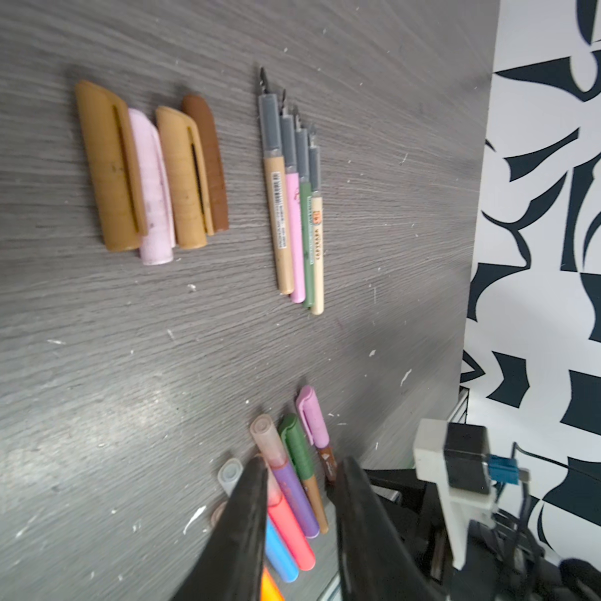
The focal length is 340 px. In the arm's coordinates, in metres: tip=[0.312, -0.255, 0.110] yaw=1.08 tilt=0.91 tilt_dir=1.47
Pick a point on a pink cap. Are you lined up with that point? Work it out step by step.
Pink cap: pixel (159, 243)
Spot straight below the gripper: (130, 380)
Gap right in the picture ≈ 0.010 m
Gap up in the picture ≈ 0.060 m
Picture right, in the arm's axes = (cos(yaw), sin(yaw)) = (cos(1.08), sin(1.08)) = (0.471, 0.882)
Picture up, in the arm's axes = (-sin(yaw), cos(yaw)) = (-0.882, 0.471)
Move = gap right × picture right + gap up × picture up = 0.010 × (0.471, 0.882) + 0.060 × (-0.882, 0.471) = (-0.048, 0.037) m
Goal = tip + move = (0.312, -0.255) + (-0.048, 0.037) = (0.264, -0.218) m
Length of the move = √((-0.048)² + 0.037²) = 0.061 m
Lined up (within 0.02 m)? 0.061 ≥ 0.02, so no
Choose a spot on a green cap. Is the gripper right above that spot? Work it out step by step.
Green cap: pixel (292, 432)
Spot straight below the gripper: (130, 380)
Gap right in the picture ≈ 0.105 m
Gap up in the picture ≈ -0.071 m
Picture right, in the arm's axes = (cos(yaw), sin(yaw)) = (cos(1.08), sin(1.08)) = (0.471, 0.882)
Picture up, in the arm's axes = (-sin(yaw), cos(yaw)) = (-0.882, 0.471)
Move = gap right × picture right + gap up × picture up = 0.105 × (0.471, 0.882) + (-0.071) × (-0.882, 0.471) = (0.112, 0.059) m
Goal = tip + move = (0.312, -0.255) + (0.112, 0.059) = (0.424, -0.196) m
Length of the move = √(0.112² + 0.059²) = 0.127 m
Lined up (within 0.02 m)? 0.127 ≥ 0.02, so no
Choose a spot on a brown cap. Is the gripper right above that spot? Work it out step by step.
Brown cap: pixel (195, 107)
Spot straight below the gripper: (130, 380)
Gap right in the picture ≈ 0.032 m
Gap up in the picture ≈ 0.116 m
Picture right, in the arm's axes = (cos(yaw), sin(yaw)) = (cos(1.08), sin(1.08)) = (0.471, 0.882)
Picture up, in the arm's axes = (-sin(yaw), cos(yaw)) = (-0.882, 0.471)
Move = gap right × picture right + gap up × picture up = 0.032 × (0.471, 0.882) + 0.116 × (-0.882, 0.471) = (-0.087, 0.083) m
Goal = tip + move = (0.312, -0.255) + (-0.087, 0.083) = (0.225, -0.172) m
Length of the move = √((-0.087)² + 0.083²) = 0.120 m
Lined up (within 0.02 m)? 0.120 ≥ 0.02, so no
